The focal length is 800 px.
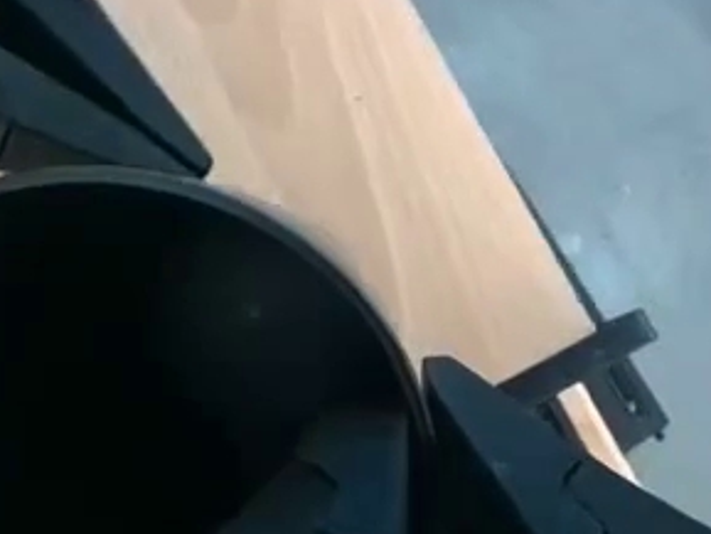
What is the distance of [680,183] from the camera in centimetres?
115.5

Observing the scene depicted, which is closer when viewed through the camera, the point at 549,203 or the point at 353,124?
the point at 353,124

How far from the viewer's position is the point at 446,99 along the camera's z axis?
29.0 centimetres

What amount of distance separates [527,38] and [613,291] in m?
0.390

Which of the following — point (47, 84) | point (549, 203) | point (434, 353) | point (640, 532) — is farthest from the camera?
point (549, 203)

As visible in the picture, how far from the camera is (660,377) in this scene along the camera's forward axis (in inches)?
42.15

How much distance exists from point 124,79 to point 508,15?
112.2 cm

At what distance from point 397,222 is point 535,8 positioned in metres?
1.015

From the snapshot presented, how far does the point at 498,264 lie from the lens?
0.912 feet

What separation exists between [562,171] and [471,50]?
21.7cm

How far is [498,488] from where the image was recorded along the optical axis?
0.239 feet

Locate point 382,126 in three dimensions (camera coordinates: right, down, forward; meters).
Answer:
(0.010, -0.050, 0.284)

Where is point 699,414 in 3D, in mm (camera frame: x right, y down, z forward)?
(459, 196, 1069)

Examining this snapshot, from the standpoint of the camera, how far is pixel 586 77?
46.12 inches

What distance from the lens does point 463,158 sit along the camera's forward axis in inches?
11.25

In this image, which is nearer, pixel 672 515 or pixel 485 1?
pixel 672 515

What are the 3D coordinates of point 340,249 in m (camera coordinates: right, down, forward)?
(-0.005, -0.006, 0.272)

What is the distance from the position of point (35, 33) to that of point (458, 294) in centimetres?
17.2

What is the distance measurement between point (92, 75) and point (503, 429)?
3.75 inches

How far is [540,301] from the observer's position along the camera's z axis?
27.7 cm

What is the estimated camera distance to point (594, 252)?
1101 millimetres

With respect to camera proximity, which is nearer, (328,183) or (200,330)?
(200,330)

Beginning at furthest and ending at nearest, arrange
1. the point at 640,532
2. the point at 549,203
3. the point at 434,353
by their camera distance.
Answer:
1. the point at 549,203
2. the point at 434,353
3. the point at 640,532
